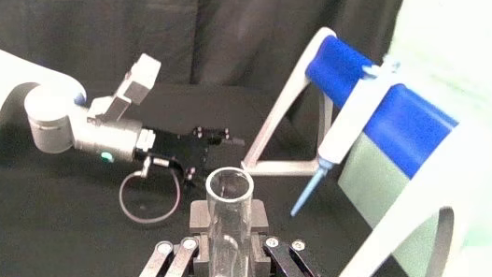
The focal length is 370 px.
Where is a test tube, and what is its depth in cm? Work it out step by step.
Position in the image: (230, 185)
Edge pixels: (209, 227), (250, 227)
Span in the image = 250 - 209 = 41 px
Real span: about 1.8 cm
Distance = focal length * real span / span in the image = 370 * 1.8 / 41 = 16.2 cm
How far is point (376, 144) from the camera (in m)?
0.407
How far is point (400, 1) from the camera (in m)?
0.873
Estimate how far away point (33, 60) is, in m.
0.865
